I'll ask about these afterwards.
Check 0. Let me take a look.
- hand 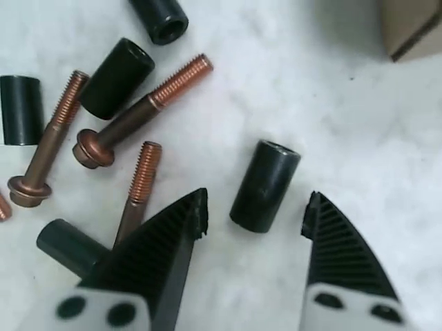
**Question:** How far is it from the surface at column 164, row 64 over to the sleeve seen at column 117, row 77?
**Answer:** 0.021 m.

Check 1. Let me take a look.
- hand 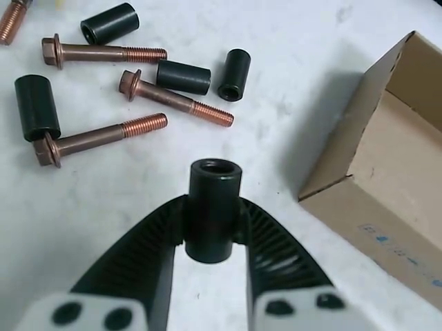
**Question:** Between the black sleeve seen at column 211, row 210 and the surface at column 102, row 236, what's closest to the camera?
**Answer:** The black sleeve seen at column 211, row 210.

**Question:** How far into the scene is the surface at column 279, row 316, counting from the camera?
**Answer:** 0.073 m.

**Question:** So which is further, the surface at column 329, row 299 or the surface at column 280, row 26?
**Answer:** The surface at column 280, row 26.

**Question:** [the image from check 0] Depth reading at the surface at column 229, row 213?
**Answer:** 0.135 m.

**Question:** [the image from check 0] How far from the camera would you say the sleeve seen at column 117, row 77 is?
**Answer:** 0.130 m.

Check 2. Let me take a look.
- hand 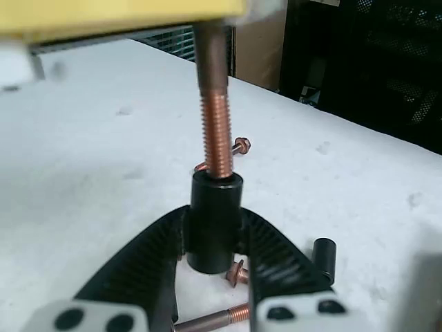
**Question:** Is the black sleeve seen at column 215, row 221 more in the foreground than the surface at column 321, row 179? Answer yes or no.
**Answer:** Yes.

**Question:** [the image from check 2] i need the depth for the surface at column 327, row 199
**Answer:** 0.292 m.

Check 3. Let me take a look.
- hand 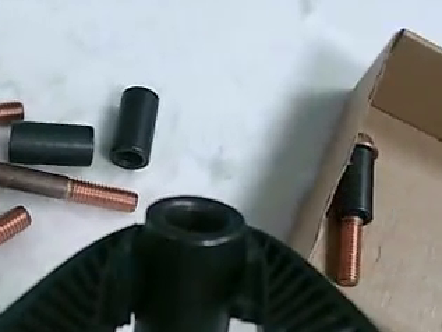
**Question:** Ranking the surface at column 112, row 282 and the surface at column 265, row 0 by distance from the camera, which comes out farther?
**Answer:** The surface at column 265, row 0.

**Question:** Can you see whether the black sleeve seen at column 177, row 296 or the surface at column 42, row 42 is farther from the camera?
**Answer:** The surface at column 42, row 42.

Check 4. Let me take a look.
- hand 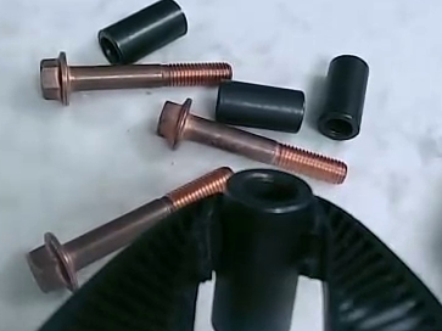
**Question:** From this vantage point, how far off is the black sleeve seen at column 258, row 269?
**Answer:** 0.124 m.

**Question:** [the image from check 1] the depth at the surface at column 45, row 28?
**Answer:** 0.199 m.

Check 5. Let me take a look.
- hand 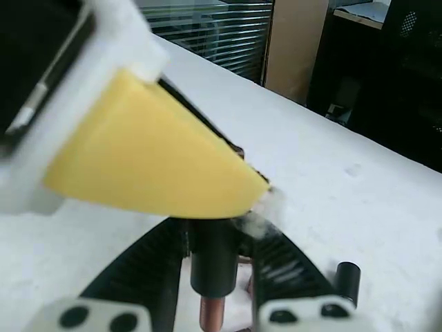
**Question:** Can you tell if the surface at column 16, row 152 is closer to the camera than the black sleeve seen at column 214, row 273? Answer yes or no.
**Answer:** Yes.

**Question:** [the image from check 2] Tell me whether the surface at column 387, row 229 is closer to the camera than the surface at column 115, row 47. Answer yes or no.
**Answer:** Yes.

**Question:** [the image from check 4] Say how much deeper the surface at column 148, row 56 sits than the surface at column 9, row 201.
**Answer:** 0.038 m.

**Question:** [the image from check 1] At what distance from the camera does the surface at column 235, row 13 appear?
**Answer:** 0.252 m.

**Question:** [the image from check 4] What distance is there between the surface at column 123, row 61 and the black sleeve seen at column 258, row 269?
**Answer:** 0.126 m.

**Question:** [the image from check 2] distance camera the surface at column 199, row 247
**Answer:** 0.121 m.

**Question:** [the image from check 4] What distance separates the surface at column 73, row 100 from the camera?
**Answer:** 0.219 m.

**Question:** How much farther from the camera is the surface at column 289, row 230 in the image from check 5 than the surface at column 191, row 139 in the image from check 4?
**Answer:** 0.061 m.

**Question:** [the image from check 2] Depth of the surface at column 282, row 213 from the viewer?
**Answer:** 0.273 m.

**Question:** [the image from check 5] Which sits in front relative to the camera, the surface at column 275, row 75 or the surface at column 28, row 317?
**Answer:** The surface at column 28, row 317.

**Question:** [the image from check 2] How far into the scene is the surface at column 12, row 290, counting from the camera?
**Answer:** 0.198 m.

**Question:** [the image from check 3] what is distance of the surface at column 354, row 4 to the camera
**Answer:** 0.368 m.

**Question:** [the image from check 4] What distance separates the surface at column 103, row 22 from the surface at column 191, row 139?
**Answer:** 0.074 m.

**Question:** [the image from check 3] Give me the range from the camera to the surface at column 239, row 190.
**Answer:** 0.284 m.

